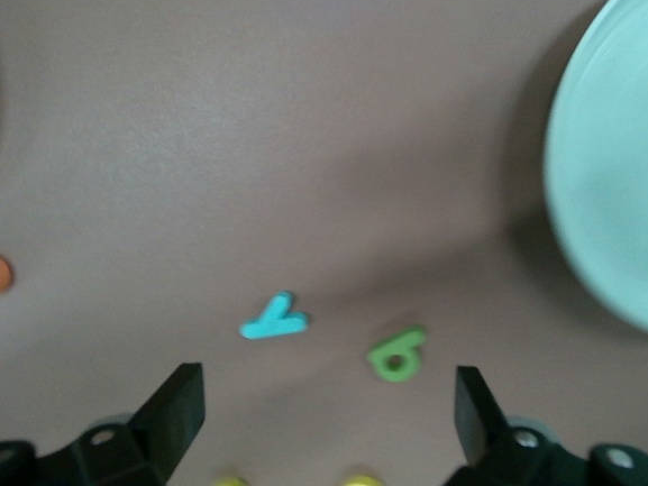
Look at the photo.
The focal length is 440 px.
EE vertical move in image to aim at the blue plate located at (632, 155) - up
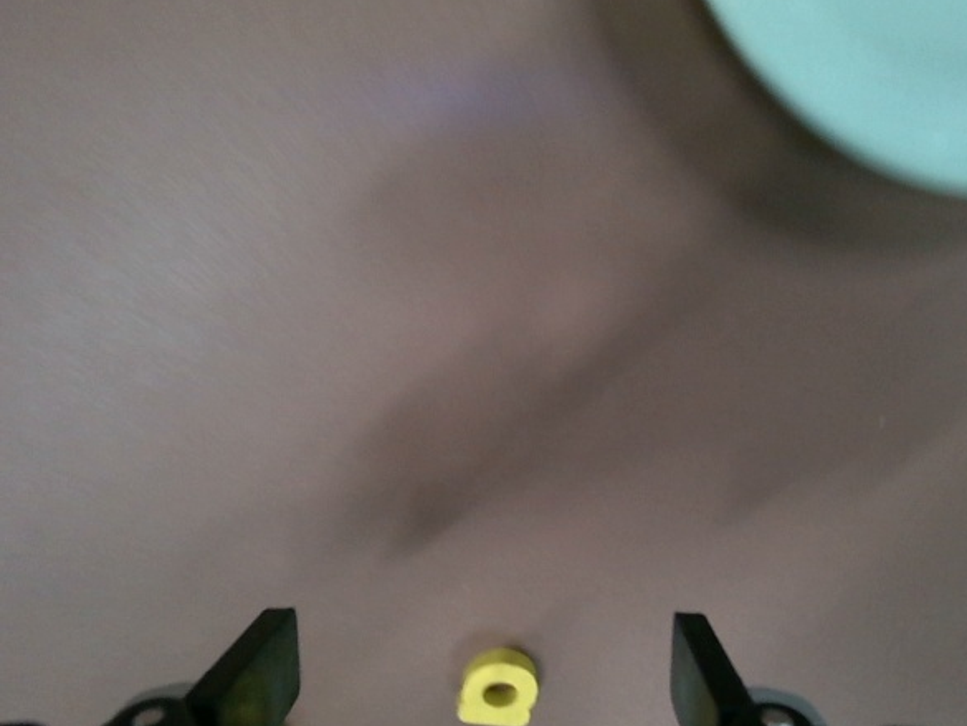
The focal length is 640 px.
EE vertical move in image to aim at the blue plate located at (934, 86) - up
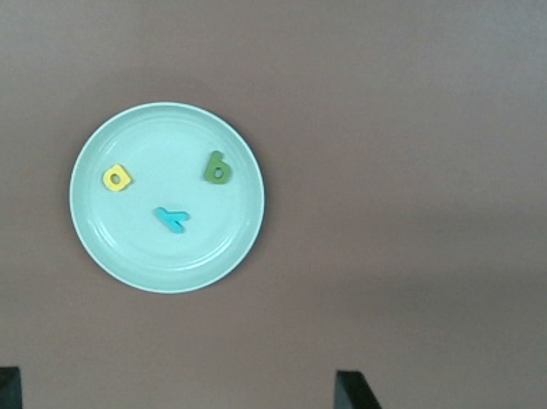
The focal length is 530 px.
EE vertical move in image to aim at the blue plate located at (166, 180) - up
